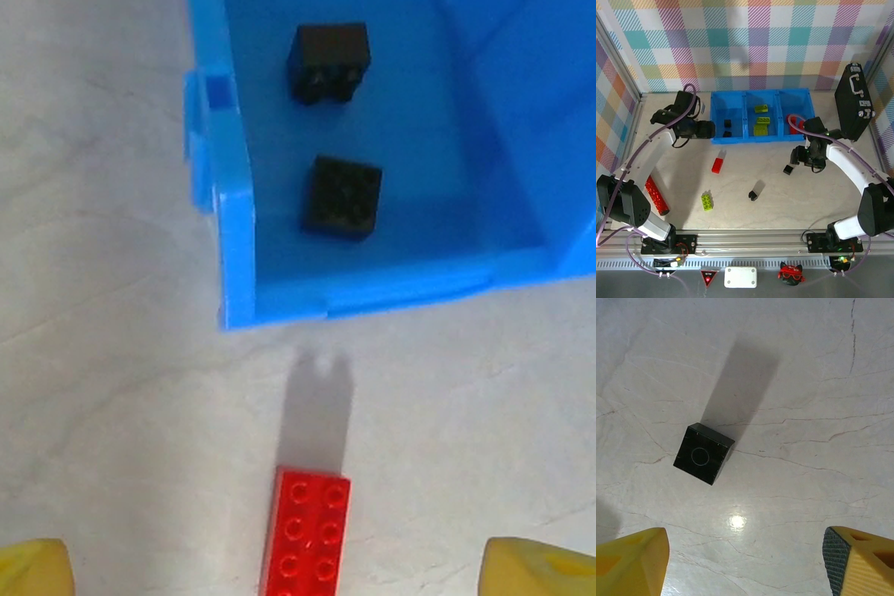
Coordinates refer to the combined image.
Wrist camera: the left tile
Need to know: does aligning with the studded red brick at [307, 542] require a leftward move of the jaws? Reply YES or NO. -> NO
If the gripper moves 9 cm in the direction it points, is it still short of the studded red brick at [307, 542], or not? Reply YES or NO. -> YES
